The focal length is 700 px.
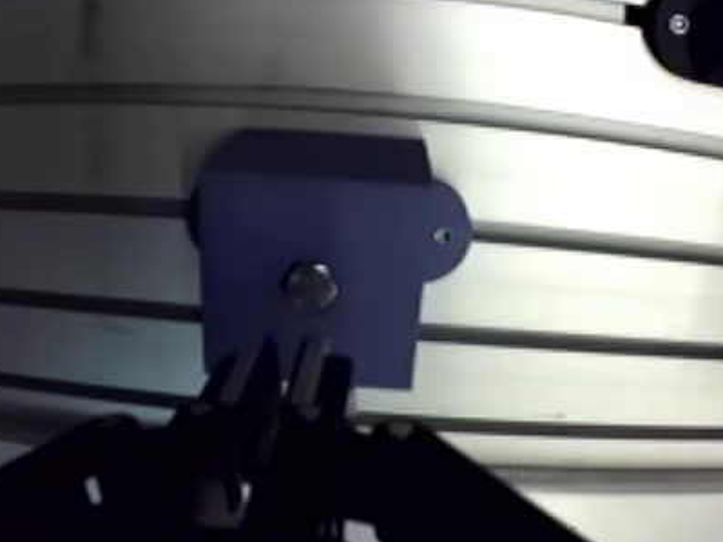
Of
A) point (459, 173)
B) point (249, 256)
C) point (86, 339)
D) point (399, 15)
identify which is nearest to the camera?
point (249, 256)

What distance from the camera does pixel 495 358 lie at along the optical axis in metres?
0.32

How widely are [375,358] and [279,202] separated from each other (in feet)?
0.20

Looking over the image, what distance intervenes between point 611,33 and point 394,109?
0.311 ft

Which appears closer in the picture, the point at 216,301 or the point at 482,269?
the point at 216,301

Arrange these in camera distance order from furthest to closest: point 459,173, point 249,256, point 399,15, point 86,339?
point 86,339
point 459,173
point 399,15
point 249,256

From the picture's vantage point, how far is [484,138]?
277mm

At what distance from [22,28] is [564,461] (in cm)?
33.4

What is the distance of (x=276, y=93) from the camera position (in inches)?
11.00

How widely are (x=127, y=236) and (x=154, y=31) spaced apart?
0.09 meters

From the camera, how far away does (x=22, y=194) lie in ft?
0.99

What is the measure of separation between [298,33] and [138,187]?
0.10 meters

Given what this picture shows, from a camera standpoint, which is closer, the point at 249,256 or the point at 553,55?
the point at 249,256

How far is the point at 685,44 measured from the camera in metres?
0.24

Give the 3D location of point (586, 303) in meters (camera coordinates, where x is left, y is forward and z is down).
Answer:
(-0.101, 0.302, 0.014)

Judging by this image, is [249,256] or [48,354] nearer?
[249,256]

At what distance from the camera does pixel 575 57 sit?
0.26 meters

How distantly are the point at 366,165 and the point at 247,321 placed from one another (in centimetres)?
6.6

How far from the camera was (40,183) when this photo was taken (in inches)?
11.49

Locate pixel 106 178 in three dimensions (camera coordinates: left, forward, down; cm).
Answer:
(11.3, 29.0, -4.1)

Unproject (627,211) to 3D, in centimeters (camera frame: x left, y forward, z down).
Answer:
(-11.5, 28.4, -2.7)

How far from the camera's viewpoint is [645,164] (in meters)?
0.28

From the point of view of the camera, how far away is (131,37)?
26.6cm
